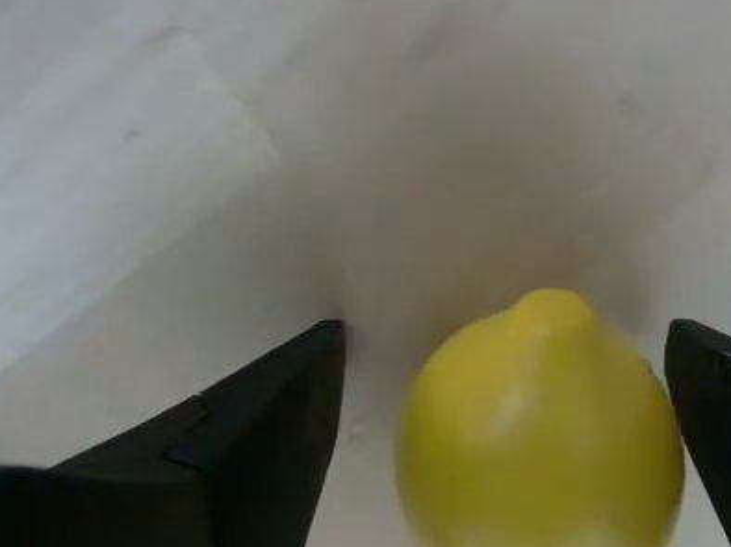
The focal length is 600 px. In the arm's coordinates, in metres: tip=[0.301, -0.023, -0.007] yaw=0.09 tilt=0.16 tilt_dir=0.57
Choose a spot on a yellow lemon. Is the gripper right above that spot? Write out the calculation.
Yellow lemon: at (542, 431)
Going straight down, the gripper lands at: (491, 345)
Gap right in the image ≈ 0.003 m
Gap up in the image ≈ -0.003 m
Image right, in the arm's axes = (cos(yaw), sin(yaw)) = (cos(0.09), sin(0.09)) = (0.996, 0.090)
Image up, in the arm's axes = (-sin(yaw), cos(yaw)) = (-0.090, 0.996)
Move = gap right × image right + gap up × image up = 0.003 × (0.996, 0.090) + (-0.003) × (-0.090, 0.996) = (0.003, -0.003) m
Target = tip + move = (0.301, -0.023) + (0.003, -0.003) = (0.304, -0.026) m
Length of the move = √(0.003² + (-0.003)²) = 0.004 m
Lined up (within 0.02 m)? 0.004 < 0.02, so yes
